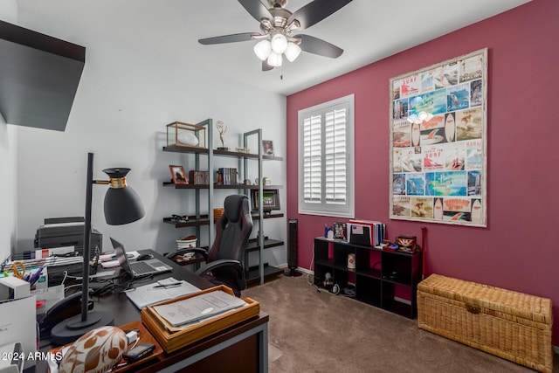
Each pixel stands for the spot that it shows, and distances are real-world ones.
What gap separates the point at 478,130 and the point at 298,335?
248 cm

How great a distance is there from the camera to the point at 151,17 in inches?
94.3

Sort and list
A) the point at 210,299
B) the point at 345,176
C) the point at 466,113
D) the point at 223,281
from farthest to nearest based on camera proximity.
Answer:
1. the point at 345,176
2. the point at 466,113
3. the point at 223,281
4. the point at 210,299

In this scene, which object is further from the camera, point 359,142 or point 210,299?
point 359,142

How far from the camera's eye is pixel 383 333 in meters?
2.39

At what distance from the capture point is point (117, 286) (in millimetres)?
1402

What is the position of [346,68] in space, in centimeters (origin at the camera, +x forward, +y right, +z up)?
(342, 85, 150)

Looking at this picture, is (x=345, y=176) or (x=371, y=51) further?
(x=345, y=176)

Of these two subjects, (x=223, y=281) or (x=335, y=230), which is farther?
(x=335, y=230)

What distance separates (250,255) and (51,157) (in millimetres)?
2529

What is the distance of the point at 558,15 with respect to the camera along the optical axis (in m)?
2.10

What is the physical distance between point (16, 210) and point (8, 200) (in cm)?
64

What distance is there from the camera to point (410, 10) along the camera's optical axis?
2293 mm

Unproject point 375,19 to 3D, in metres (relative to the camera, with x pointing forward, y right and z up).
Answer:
(2.42, 0.86, 1.51)

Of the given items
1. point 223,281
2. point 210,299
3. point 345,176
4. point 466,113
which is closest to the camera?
point 210,299

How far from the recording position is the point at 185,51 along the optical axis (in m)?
2.98

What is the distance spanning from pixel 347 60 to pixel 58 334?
134 inches

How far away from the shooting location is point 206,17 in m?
2.36

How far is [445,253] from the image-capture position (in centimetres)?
271

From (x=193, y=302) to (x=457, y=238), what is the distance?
261 cm

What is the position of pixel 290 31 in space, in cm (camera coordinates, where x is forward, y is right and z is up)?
(206, 8, 119)

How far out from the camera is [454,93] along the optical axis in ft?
8.55

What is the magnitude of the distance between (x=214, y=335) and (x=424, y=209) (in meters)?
2.60
